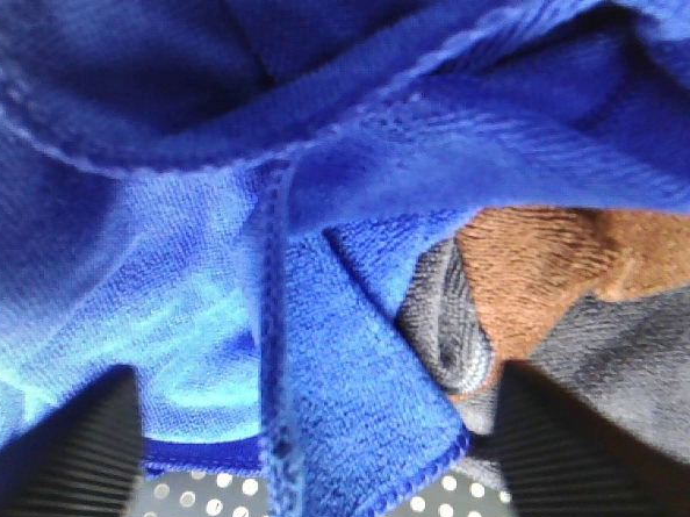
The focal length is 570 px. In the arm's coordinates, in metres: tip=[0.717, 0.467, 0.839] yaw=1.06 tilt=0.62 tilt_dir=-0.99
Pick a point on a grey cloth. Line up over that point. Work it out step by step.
Grey cloth: pixel (446, 313)
Where the gripper would land: (315, 404)
Error right in the picture ~ 0.023 m
Error up in the picture ~ -0.015 m (as if seen from straight overhead; perspective puts the point's pixel above the landing spot)
Picture right, in the arm's axes = (cos(yaw), sin(yaw)) = (cos(1.06), sin(1.06)) = (0.489, 0.872)
Picture up, in the arm's axes = (-sin(yaw), cos(yaw)) = (-0.872, 0.489)
Move = error right * picture right + error up * picture up = 0.023 * (0.489, 0.872) + (-0.015) * (-0.872, 0.489) = (0.024, 0.013) m
Target = tip + move = (0.717, 0.467) + (0.024, 0.013) = (0.741, 0.480) m
Distance to move = sqrt(0.024**2 + 0.013**2) = 0.027 m
Lined up already (within 0.02 m)? 0.027 >= 0.02, so no
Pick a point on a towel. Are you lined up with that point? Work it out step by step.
Towel: pixel (179, 292)
Where the gripper would land: (315, 404)
Error right in the picture ~ -0.048 m
Error up in the picture ~ -0.017 m (as if seen from straight overhead; perspective puts the point's pixel above the landing spot)
Picture right, in the arm's axes = (cos(yaw), sin(yaw)) = (cos(1.06), sin(1.06)) = (0.489, 0.872)
Picture up, in the arm's axes = (-sin(yaw), cos(yaw)) = (-0.872, 0.489)
Move = error right * picture right + error up * picture up = -0.048 * (0.489, 0.872) + (-0.017) * (-0.872, 0.489) = (-0.009, -0.050) m
Target = tip + move = (0.717, 0.467) + (-0.009, -0.050) = (0.708, 0.417) m
Distance to move = sqrt((-0.009)**2 + (-0.050)**2) = 0.051 m
Lined up (within 0.02 m)? 0.051 >= 0.02, so no
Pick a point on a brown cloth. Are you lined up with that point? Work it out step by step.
Brown cloth: pixel (574, 261)
Where the gripper would land: (315, 404)
Error right in the picture ~ 0.046 m
Error up in the picture ~ 0.012 m
Picture right, in the arm's axes = (cos(yaw), sin(yaw)) = (cos(1.06), sin(1.06)) = (0.489, 0.872)
Picture up, in the arm's axes = (-sin(yaw), cos(yaw)) = (-0.872, 0.489)
Move = error right * picture right + error up * picture up = 0.046 * (0.489, 0.872) + 0.012 * (-0.872, 0.489) = (0.012, 0.046) m
Target = tip + move = (0.717, 0.467) + (0.012, 0.046) = (0.729, 0.513) m
Distance to move = sqrt(0.012**2 + 0.046**2) = 0.048 m
Lined up (within 0.02 m)? 0.048 >= 0.02, so no
